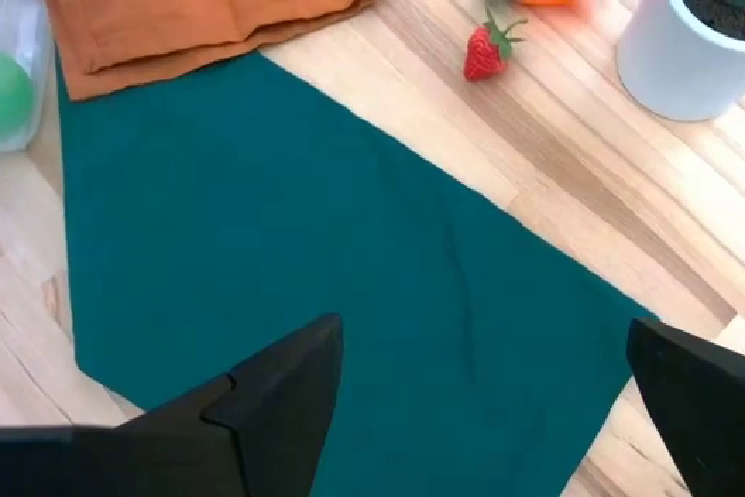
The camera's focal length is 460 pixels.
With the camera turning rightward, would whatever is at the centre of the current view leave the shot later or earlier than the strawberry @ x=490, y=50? earlier
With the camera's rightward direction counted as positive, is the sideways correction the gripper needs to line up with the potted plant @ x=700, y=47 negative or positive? positive
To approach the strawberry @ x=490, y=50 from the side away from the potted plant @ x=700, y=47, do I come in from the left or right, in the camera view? left
